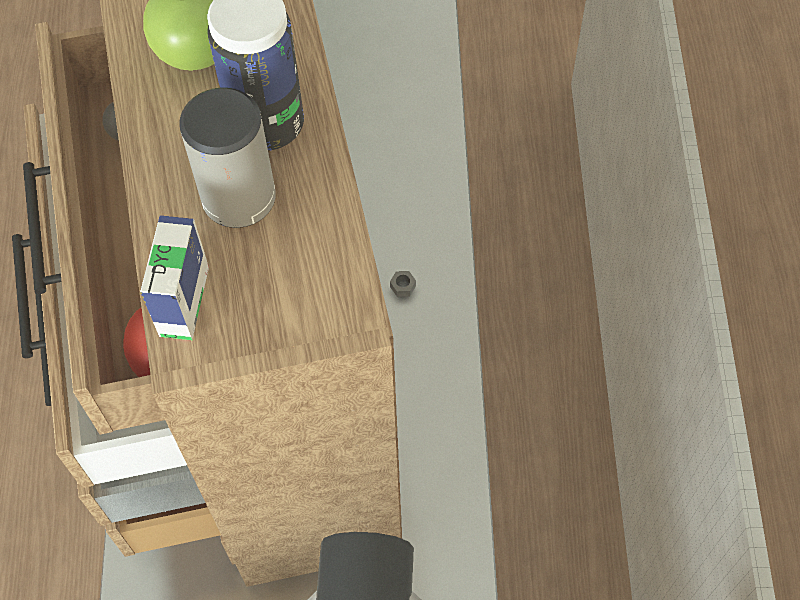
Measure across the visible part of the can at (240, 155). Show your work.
Real size: about 6.4 cm
Edges: (191, 165), (267, 150)
Size in pixels = sqrt((267 - 191)^2 + (165 - 150)^2) = 77 px
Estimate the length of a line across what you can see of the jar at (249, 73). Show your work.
Real size: about 6.6 cm
Edges: (218, 78), (296, 67)
Size in pixels = sqrt((296 - 218)^2 + (78 - 67)^2) = 79 px
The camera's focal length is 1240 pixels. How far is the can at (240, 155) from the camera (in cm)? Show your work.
Distance = focal length * real size / size in pixels = 1240 * 6.4 / 77 = 103.1 cm
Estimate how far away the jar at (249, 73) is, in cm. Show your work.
Distance = focal length * real size / size in pixels = 1240 * 6.6 / 79 = 103.6 cm
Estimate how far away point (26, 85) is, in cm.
274.4
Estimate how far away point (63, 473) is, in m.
2.32
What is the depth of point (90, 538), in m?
2.27
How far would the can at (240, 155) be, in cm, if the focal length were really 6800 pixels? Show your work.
Distance = focal length * real size / size in pixels = 6800 * 6.4 / 77 = 565.2 cm
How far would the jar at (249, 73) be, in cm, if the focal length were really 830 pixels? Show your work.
Distance = focal length * real size / size in pixels = 830 * 6.6 / 79 = 69.3 cm
